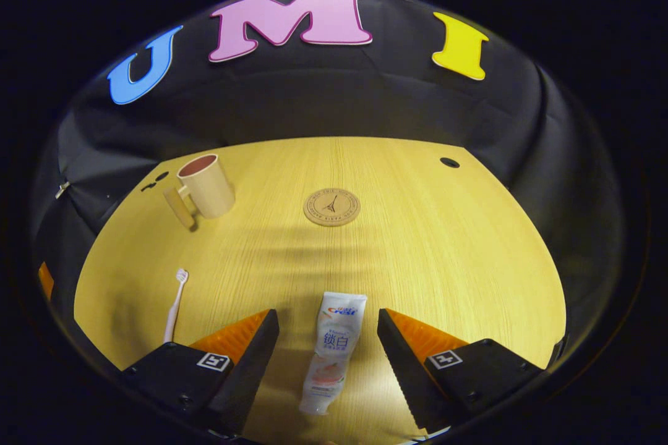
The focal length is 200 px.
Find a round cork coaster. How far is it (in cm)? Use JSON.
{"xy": [331, 207], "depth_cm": 32.6}
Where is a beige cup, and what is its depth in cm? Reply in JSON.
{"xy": [201, 175], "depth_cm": 24.9}
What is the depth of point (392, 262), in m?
0.243
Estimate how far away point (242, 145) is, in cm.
52.5
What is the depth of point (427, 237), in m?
0.268
